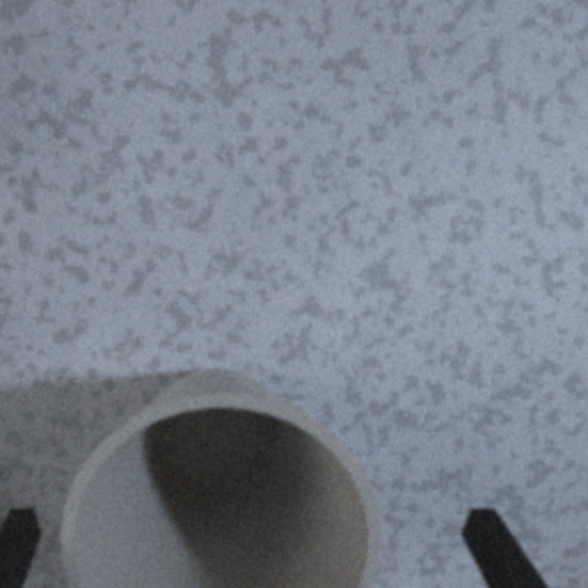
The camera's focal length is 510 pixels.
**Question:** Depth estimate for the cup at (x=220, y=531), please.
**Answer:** 15.9 centimeters or so.

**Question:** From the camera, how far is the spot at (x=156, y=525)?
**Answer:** It's 14.6 centimeters away.

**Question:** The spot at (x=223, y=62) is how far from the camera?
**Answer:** Its depth is about 18.3 centimeters.

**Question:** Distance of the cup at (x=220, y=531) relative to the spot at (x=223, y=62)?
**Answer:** About 15.5 centimeters, straight-line.

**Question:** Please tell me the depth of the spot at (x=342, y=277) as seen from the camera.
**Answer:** I'd estimate 19.2 centimeters.

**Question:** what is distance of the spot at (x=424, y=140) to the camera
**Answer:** Roughly 19.5 centimeters from the viewpoint.

